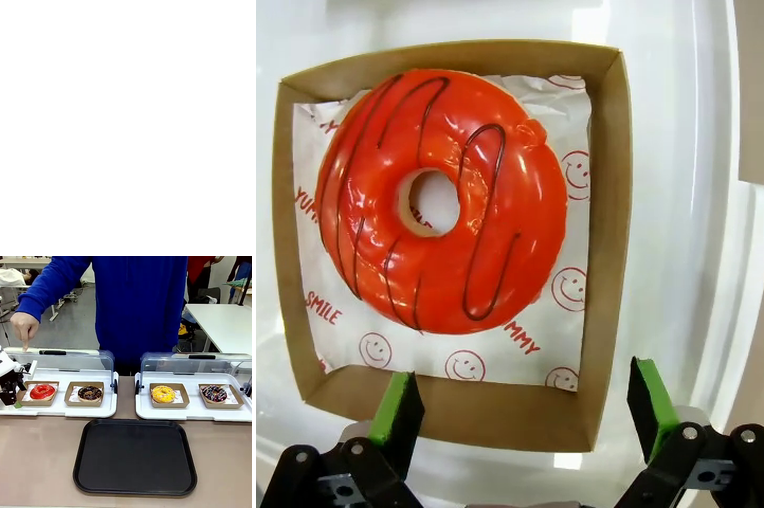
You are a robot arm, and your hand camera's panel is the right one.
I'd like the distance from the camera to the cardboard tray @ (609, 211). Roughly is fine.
Roughly 5 inches.

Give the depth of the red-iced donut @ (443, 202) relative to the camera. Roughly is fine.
Roughly 6 inches.

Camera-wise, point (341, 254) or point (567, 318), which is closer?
Point (341, 254).

